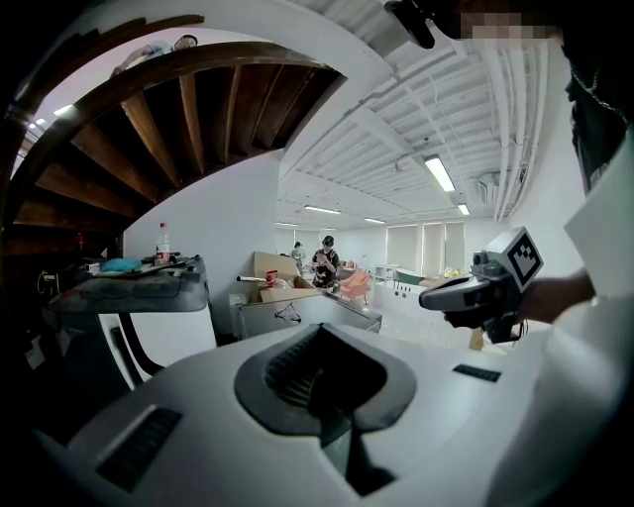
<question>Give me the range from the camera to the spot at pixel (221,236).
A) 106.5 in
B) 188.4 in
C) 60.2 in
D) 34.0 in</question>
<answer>C</answer>
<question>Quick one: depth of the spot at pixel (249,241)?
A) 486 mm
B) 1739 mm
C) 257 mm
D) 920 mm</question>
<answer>B</answer>
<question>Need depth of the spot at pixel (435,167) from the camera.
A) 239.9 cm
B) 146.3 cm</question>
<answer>B</answer>
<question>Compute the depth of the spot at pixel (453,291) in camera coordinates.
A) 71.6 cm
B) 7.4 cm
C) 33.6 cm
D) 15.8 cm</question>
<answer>D</answer>
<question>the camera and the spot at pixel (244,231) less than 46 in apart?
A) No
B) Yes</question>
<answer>A</answer>
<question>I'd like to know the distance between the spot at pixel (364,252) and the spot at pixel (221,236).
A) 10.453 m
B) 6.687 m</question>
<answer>B</answer>
